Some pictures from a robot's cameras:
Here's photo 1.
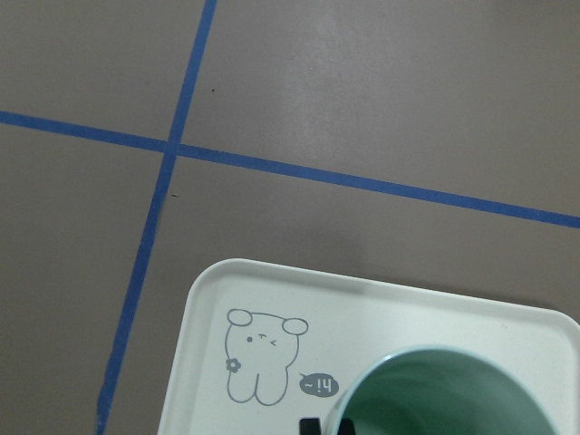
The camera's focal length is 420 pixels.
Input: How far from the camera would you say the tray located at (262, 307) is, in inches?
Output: 12.2 inches
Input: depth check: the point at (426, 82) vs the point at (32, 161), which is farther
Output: the point at (426, 82)
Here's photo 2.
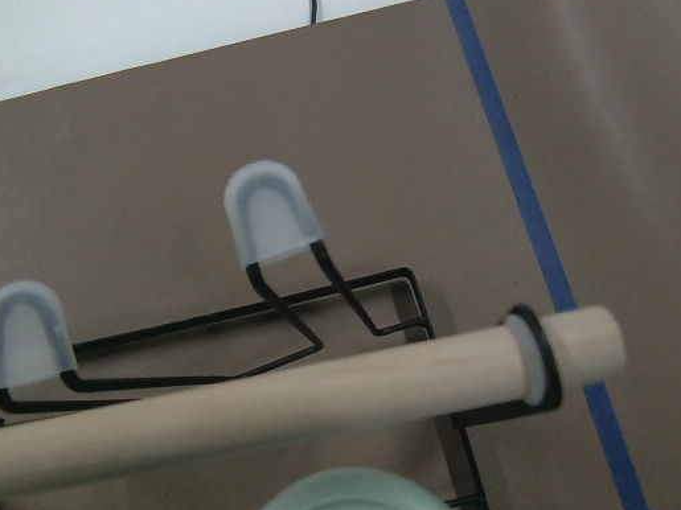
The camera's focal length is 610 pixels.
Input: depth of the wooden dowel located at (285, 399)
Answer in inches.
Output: 4.4 inches
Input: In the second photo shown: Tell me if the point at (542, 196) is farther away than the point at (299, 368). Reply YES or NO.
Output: YES
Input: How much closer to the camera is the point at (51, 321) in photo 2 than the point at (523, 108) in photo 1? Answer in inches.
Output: 9.2 inches
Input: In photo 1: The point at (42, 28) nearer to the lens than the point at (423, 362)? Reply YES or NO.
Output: NO
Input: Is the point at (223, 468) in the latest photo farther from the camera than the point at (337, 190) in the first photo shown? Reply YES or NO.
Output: NO
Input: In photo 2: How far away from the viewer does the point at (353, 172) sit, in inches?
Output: 12.8 inches
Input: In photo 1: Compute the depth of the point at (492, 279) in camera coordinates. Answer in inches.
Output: 13.2 inches
